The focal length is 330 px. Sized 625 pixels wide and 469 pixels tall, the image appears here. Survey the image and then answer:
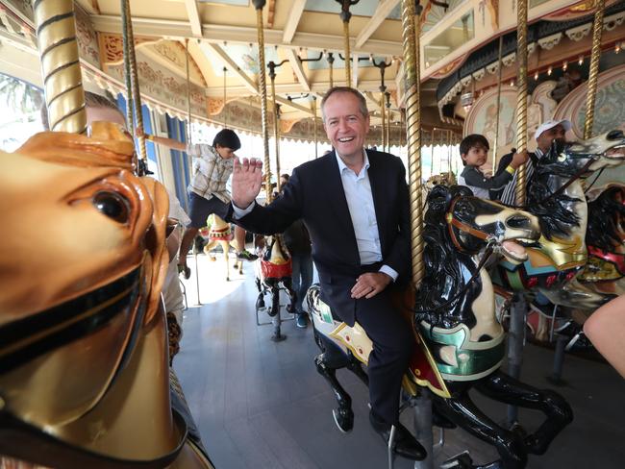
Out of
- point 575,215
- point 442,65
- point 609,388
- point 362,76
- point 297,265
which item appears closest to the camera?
point 575,215

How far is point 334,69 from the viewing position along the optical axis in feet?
19.3

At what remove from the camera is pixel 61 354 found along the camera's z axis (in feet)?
0.92

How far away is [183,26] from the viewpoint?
3.57 metres

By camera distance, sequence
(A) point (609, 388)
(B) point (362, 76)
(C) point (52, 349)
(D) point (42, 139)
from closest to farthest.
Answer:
(C) point (52, 349) → (D) point (42, 139) → (A) point (609, 388) → (B) point (362, 76)

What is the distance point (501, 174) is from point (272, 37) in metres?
3.10

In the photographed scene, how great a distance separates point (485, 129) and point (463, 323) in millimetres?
4476

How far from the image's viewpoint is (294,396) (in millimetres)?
2135

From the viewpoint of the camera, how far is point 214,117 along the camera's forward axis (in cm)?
759

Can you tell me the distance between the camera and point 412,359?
125cm

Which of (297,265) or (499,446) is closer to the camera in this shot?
(499,446)

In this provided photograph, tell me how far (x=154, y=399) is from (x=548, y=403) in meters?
1.41

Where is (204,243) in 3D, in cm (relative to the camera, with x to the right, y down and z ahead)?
(-293, 25, 881)

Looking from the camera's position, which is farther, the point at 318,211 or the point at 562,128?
the point at 562,128

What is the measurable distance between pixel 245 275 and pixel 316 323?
4204mm

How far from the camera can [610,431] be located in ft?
5.64

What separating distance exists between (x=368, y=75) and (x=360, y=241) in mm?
5606

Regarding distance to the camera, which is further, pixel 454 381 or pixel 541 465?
pixel 541 465

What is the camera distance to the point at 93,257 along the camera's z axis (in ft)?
0.96

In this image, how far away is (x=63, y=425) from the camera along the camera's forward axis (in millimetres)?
302

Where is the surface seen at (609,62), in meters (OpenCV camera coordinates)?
(3.45, -2.00, 3.79)

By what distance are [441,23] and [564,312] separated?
337 cm

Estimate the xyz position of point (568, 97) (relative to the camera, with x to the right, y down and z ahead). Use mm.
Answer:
(2994, -1601, 3803)
